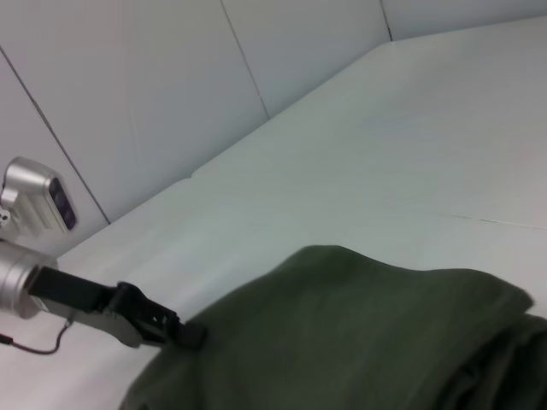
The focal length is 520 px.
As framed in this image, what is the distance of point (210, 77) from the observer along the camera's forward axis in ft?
3.192

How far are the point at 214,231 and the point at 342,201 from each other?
18.5 cm

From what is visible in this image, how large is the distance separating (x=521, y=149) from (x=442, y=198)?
0.105 meters

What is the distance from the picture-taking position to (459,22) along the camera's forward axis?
40.31 inches

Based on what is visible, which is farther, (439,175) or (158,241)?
(158,241)

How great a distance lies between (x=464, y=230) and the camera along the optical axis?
0.461 meters

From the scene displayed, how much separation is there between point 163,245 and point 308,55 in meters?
0.563

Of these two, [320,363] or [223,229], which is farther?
[223,229]

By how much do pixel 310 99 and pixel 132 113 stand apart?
351 mm

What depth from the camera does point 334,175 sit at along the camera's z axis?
67.8 cm

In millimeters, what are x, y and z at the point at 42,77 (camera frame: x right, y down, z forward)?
(-364, -199, 805)

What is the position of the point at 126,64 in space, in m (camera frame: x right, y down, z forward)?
(-0.257, -0.239, 0.877)

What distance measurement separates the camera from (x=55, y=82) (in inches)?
32.17

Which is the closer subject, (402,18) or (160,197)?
(160,197)

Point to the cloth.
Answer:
[359,342]

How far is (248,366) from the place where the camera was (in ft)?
1.342

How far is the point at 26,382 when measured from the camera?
0.552 meters

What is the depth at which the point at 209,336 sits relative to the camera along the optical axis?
452 mm
